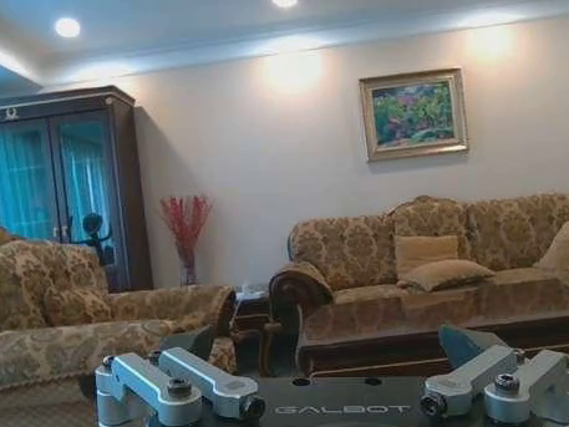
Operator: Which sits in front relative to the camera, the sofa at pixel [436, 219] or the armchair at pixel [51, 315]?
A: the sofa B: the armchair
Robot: B
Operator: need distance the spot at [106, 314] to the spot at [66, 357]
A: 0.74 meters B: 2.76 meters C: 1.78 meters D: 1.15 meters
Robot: A
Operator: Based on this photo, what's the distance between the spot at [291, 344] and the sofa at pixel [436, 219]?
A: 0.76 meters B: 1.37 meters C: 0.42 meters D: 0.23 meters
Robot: B
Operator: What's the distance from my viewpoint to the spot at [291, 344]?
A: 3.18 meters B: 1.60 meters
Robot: A
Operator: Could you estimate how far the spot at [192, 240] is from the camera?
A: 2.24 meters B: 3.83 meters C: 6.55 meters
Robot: B
